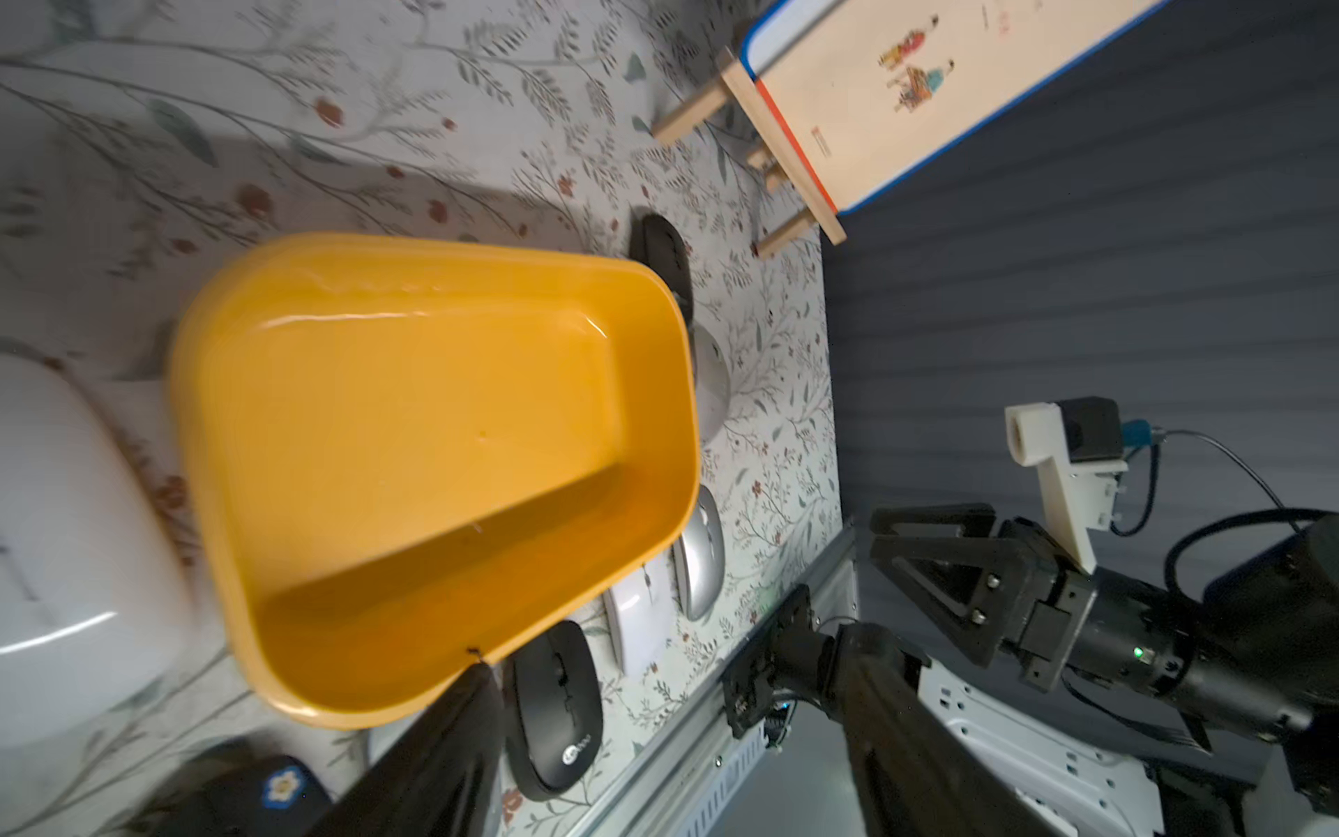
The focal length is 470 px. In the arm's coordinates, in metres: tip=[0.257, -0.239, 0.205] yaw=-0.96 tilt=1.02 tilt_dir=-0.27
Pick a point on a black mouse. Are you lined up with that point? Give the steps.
Black mouse: at (551, 684)
Going straight down, the gripper lands at: (348, 568)
Error right in the image ≈ 0.102 m
Error up in the image ≈ -0.076 m
Image right, in the arm's axes = (cos(yaw), sin(yaw)) = (cos(-0.96), sin(-0.96)) = (0.574, -0.819)
Image up, in the arm's axes = (-sin(yaw), cos(yaw)) = (0.819, 0.574)
Move = error right × image right + error up × image up = 0.102 × (0.574, -0.819) + (-0.076) × (0.819, 0.574) = (-0.004, -0.127) m
Target = tip + move = (0.257, -0.239) + (-0.004, -0.127) = (0.253, -0.366) m
Distance to move = √((-0.004)² + (-0.127)²) = 0.127 m
Lined up (within 0.02 m)? 0.127 ≥ 0.02, so no
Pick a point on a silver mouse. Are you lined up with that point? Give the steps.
Silver mouse: at (699, 547)
Going straight down, the gripper lands at: (348, 568)
Error right in the image ≈ 0.254 m
Error up in the image ≈ -0.021 m (measured in the arm's xy plane; from this camera angle, the point appears above the landing spot)
Image right, in the arm's axes = (cos(yaw), sin(yaw)) = (cos(-0.96), sin(-0.96)) = (0.574, -0.819)
Image up, in the arm's axes = (-sin(yaw), cos(yaw)) = (0.819, 0.574)
Move = error right × image right + error up × image up = 0.254 × (0.574, -0.819) + (-0.021) × (0.819, 0.574) = (0.129, -0.220) m
Target = tip + move = (0.257, -0.239) + (0.129, -0.220) = (0.386, -0.459) m
Distance to move = √(0.129² + (-0.220)²) = 0.255 m
Lined up (within 0.02 m)? 0.255 ≥ 0.02, so no
